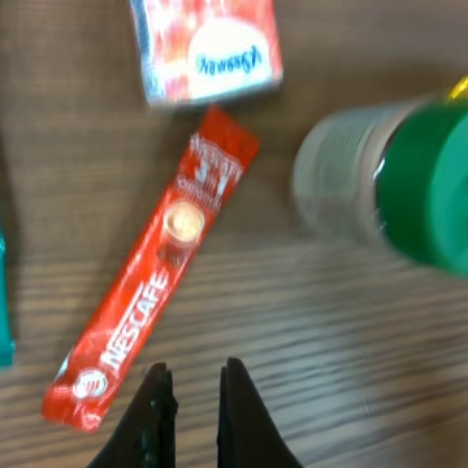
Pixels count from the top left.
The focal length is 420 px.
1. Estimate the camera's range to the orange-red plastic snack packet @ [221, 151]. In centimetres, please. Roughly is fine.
19 cm.
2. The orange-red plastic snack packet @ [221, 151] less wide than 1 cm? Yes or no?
No.
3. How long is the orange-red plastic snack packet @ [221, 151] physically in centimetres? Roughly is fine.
16 cm.
